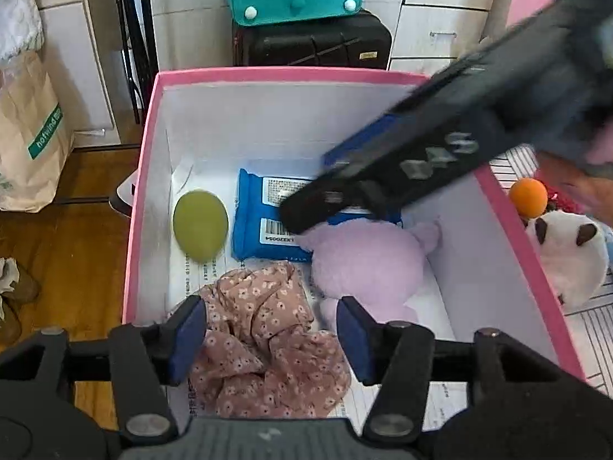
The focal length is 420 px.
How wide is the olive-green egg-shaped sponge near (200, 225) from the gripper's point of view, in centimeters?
4.0

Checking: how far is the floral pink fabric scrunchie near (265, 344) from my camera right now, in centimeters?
23.7

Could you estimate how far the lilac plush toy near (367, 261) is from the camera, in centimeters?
26.1

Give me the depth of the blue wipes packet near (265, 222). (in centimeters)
30.7

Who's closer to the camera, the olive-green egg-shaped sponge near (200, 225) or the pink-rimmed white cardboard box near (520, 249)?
pink-rimmed white cardboard box

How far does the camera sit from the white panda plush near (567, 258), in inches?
10.0

